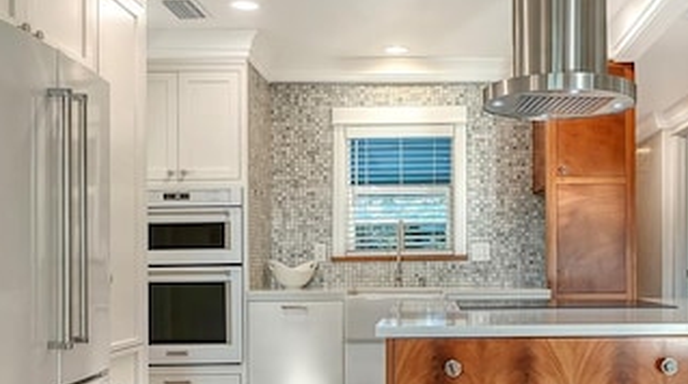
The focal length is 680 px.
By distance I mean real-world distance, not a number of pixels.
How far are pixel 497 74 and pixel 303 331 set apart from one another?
2190 mm

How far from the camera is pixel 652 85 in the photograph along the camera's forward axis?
5186 mm

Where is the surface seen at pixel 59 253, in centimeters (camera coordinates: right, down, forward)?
(-87, 20, 226)

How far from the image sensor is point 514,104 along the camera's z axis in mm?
2595

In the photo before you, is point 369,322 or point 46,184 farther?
point 369,322

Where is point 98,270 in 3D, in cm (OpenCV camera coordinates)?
(-84, 28, 249)

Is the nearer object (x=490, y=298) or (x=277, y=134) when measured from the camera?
(x=490, y=298)

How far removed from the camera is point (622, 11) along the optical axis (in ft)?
12.3

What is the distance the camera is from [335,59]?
189 inches

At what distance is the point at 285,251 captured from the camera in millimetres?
4880

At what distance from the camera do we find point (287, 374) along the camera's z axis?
4.20 m

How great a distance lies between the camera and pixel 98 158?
2.54 m

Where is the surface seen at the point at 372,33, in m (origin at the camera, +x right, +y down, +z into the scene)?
(0.19, -0.95, 4.26)

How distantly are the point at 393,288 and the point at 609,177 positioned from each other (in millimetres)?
1604

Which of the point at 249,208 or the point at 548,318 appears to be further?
the point at 249,208

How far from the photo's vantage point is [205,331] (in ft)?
14.0

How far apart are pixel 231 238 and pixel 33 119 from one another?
2152mm

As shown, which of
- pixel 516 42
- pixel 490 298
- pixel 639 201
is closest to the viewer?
pixel 516 42

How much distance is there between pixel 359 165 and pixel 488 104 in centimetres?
234

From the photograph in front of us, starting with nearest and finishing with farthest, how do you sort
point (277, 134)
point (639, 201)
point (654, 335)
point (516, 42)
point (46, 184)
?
point (654, 335) → point (46, 184) → point (516, 42) → point (277, 134) → point (639, 201)

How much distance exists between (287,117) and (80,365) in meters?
2.88

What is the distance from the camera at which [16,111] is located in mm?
2130

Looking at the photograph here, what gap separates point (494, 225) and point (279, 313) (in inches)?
63.8
